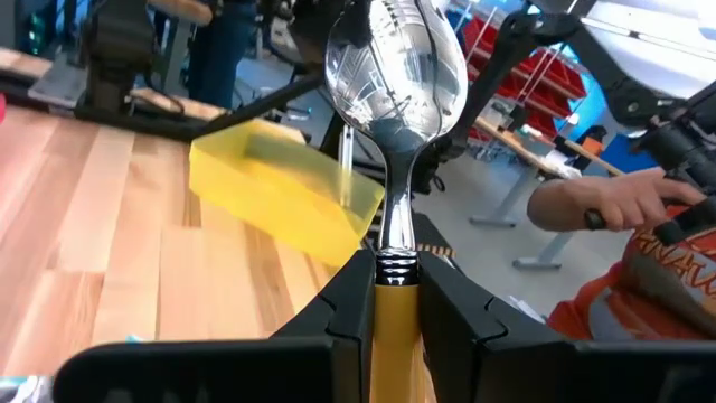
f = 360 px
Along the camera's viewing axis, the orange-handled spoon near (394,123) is 4.0 inches out.
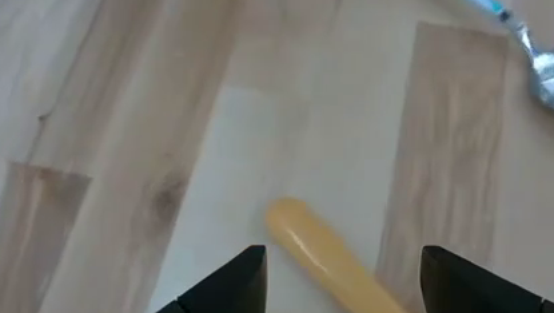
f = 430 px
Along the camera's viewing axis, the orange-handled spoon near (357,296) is 6.4 inches out.
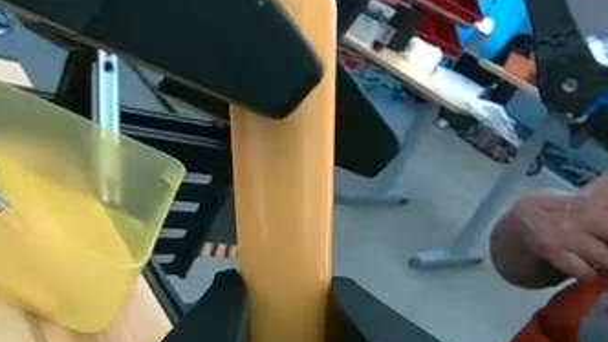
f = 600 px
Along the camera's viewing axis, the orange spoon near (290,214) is 3.7 inches out.
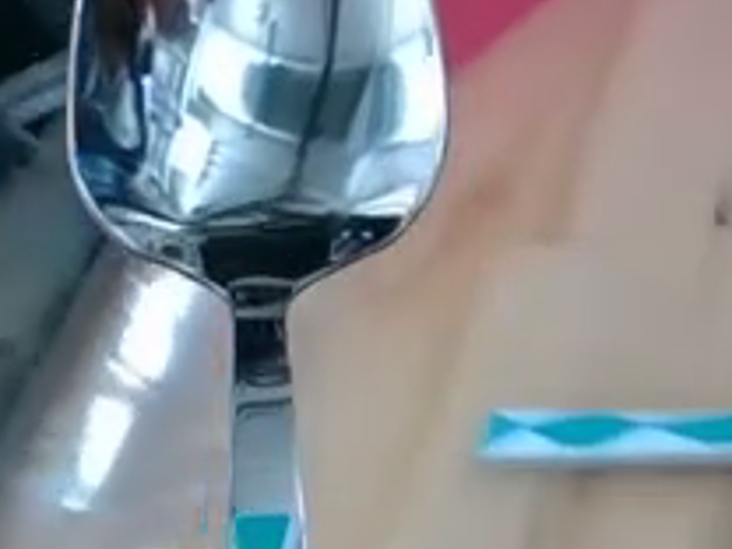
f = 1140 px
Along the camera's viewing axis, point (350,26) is 4.6 inches out.
